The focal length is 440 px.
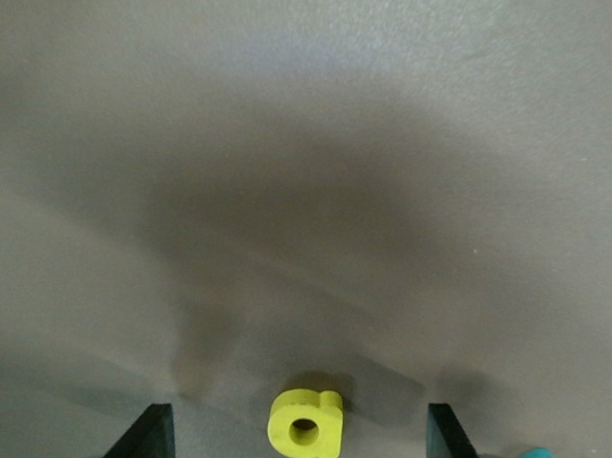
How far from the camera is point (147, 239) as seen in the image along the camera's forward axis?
0.438 ft

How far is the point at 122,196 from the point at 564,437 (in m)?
0.167

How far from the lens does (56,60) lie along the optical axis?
0.119m

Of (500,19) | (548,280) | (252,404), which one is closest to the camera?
(500,19)

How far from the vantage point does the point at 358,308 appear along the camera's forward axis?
0.136 m

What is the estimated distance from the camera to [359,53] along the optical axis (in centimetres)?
11.3

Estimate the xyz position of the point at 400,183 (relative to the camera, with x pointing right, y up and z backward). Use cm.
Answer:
(2.6, 1.3, -12.3)

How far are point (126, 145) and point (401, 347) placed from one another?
0.335 ft

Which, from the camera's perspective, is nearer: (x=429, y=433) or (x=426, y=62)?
(x=426, y=62)

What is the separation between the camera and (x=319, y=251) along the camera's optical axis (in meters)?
0.131

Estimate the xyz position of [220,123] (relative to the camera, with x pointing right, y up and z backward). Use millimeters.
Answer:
(-23, 29, -121)

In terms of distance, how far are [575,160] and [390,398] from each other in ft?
0.307

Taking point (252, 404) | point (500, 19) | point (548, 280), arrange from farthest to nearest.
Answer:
point (252, 404) → point (548, 280) → point (500, 19)

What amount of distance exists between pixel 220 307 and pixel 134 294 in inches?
1.08

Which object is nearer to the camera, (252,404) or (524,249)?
(524,249)

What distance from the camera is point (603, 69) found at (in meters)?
0.109

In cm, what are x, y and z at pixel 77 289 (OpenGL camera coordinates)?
(-7.2, -1.9, -14.1)

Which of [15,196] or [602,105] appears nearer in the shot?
[602,105]

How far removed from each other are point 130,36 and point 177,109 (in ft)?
0.067

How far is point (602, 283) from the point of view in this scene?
0.419 ft

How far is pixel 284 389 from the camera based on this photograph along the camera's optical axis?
0.486ft

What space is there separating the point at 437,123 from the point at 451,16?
2.6cm

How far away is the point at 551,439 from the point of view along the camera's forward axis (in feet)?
0.484
